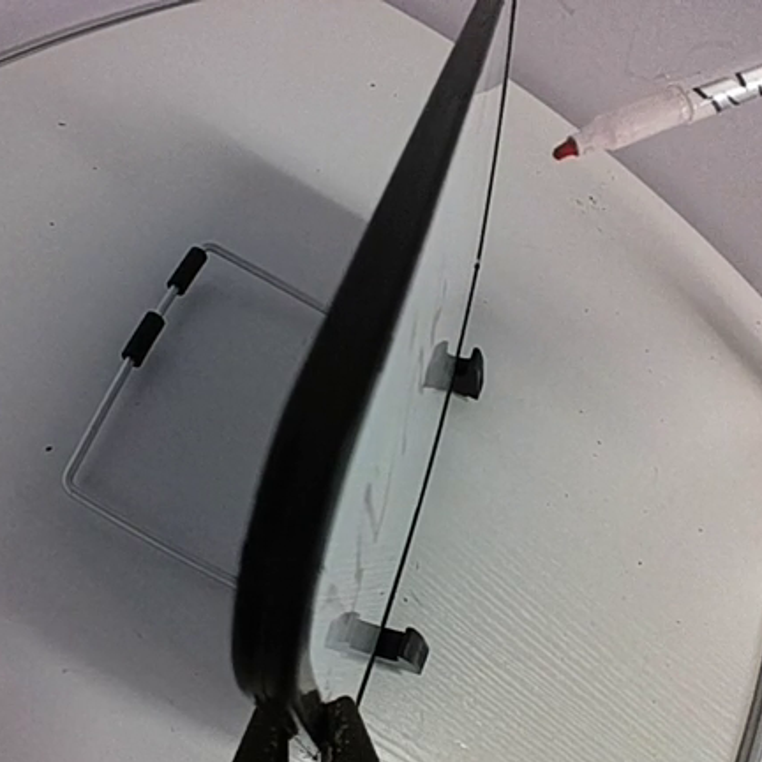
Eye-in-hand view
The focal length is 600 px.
gripper tip distance to the marker located at 752,87	16.1 centimeters
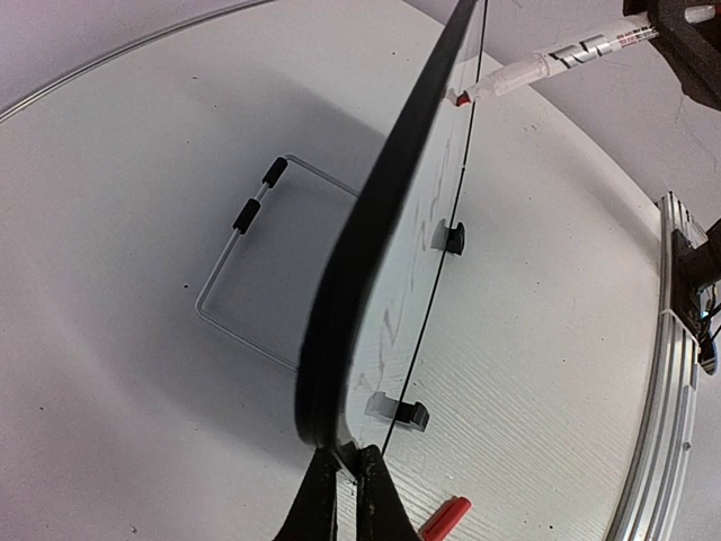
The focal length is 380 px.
gripper tip distance to the marker located at 629,30	16.7 centimeters
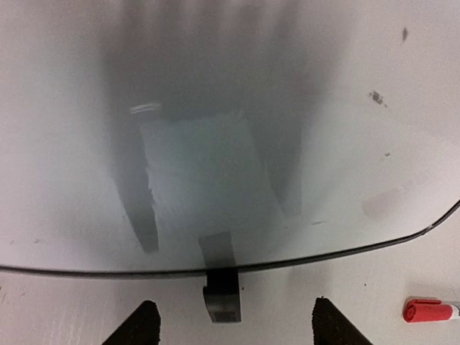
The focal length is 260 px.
gripper tip distance to the marker located at 419,309	11.3 centimeters
